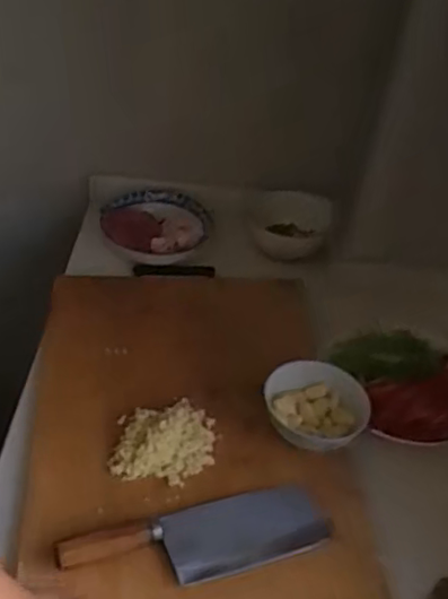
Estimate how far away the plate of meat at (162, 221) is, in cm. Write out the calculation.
Endpoints: (99, 224), (212, 224)
Real size ≈ 17.1 cm
Size in pixels = 212 - 99 = 113 px
Focal length ≈ 670 px
Distance = focal length · real size / size in pixels = 670 · 17.1 / 113 = 101.4 cm
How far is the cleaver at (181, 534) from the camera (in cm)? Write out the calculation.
Endpoints: (62, 568), (317, 505)
Real size ≈ 25.1 cm
Size in pixels = √((317 - 62)² + (568 - 505)²) = 263 px
Distance = focal length · real size / size in pixels = 670 · 25.1 / 263 = 63.9 cm
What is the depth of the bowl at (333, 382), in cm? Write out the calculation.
Endpoints: (266, 405), (371, 405)
Real size ≈ 11.6 cm
Size in pixels = 371 - 266 = 105 px
Distance = focal length · real size / size in pixels = 670 · 11.6 / 105 = 74.0 cm
